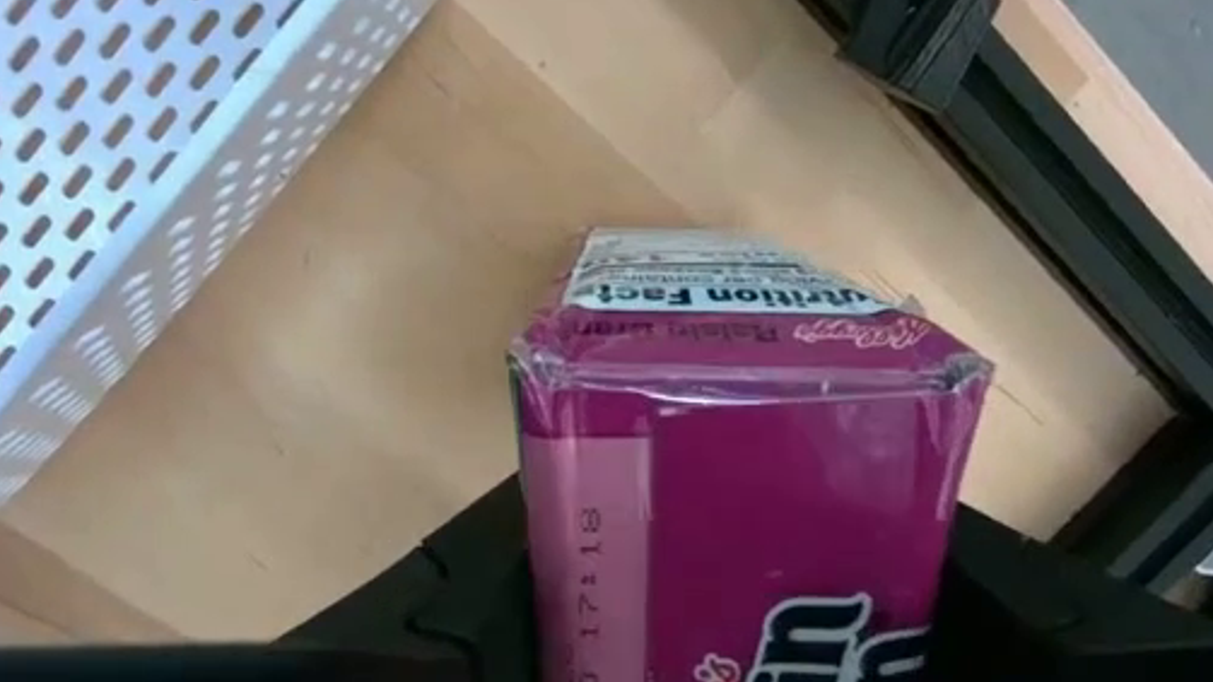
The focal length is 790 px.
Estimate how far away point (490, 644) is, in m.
0.063
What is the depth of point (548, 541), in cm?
6.7
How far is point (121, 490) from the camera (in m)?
0.185
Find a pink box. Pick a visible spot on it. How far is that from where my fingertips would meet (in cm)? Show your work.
Where the fingertips would meet: at (716, 489), depth ≈ 10.9 cm
Pink box: at (746, 574), depth ≈ 6.5 cm
Ahead = object depth − fingertip depth = 6.5 − 10.9 = -4.4 cm
Right of the fingertips ≈ -0.2 cm
Down from the fingertips ≈ 0.0 cm
Straight-line distance = √(ahead² + right² + down²) = √((-4.4)² + (-0.2)² + 0.0²) = 4.4 cm
